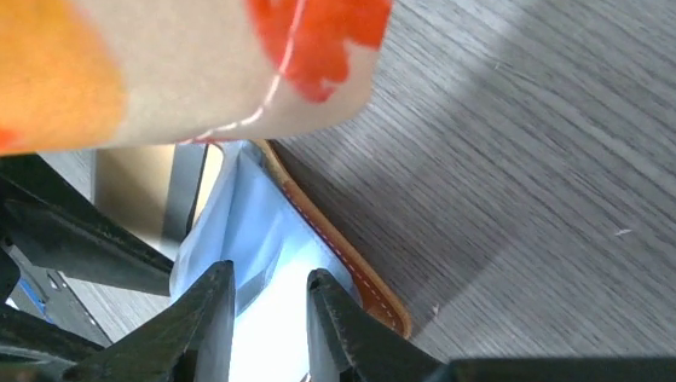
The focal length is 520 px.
- Tell me if the spot at [266, 120] is nearer to the camera than 4 cm. Yes or no?
= No.
- Tell me if the spot at [336, 166] is nearer to the camera than 39 cm. Yes or no?
= Yes.
- Tell me if the spot at [552, 70] is nearer to the camera than 22 cm. Yes or no?
= Yes.
- Tell me if the spot at [613, 24] is nearer to the camera than 19 cm. Yes or no?
= Yes.
- Tell me if the spot at [183, 288] is nearer to the camera than 30 cm. Yes or no?
= Yes.
- Tell me if the spot at [149, 302] is nearer to the camera than 10 cm. Yes or no?
= No.
- How far away from the viewer does the spot at [591, 172] sit, in cm? Number only.
= 11.9
- What's the spatial distance between the spot at [552, 70] and the spot at [266, 120], in cm? Number only.
= 6.8
